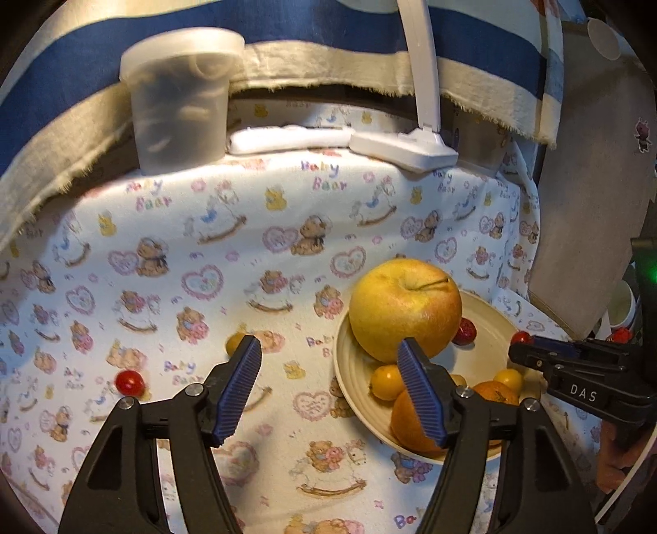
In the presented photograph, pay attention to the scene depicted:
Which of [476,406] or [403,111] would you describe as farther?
[403,111]

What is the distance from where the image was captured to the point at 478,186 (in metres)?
0.25

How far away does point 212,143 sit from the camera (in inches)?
6.34

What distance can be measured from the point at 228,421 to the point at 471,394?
0.08 meters

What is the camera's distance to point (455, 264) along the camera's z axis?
291 mm

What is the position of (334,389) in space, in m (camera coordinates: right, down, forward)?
(0.006, 0.090, 0.183)

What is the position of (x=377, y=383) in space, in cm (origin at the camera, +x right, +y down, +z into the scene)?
(3.6, 7.7, 16.3)

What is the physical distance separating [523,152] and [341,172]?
34.0 centimetres

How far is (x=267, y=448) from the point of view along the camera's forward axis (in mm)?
137

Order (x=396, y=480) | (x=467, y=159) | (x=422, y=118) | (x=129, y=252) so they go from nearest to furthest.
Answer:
(x=396, y=480) → (x=129, y=252) → (x=422, y=118) → (x=467, y=159)

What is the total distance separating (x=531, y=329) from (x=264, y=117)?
438mm

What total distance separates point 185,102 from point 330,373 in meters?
0.24

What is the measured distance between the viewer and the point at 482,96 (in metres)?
0.18

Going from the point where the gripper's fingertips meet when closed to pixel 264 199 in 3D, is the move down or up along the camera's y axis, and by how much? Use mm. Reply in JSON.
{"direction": "up", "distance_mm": 89}

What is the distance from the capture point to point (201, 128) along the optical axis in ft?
0.48

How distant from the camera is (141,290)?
17.2 cm

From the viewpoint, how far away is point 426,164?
0.630 feet

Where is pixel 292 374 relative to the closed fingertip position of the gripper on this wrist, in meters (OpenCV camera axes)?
(-0.028, 0.046, 0.062)

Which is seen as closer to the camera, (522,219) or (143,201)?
(143,201)

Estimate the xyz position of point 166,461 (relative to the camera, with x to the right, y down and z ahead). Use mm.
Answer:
(-111, 129, 110)

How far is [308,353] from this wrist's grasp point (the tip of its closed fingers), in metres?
0.09

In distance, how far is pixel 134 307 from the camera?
6.92 inches

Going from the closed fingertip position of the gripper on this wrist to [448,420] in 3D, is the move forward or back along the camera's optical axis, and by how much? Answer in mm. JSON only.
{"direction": "back", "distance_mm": 68}

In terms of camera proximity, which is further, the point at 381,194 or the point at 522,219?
the point at 522,219

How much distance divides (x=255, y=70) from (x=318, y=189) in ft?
0.43

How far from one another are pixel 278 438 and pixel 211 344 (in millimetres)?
104

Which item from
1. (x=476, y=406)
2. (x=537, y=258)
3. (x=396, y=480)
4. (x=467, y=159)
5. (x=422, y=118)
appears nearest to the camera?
(x=476, y=406)
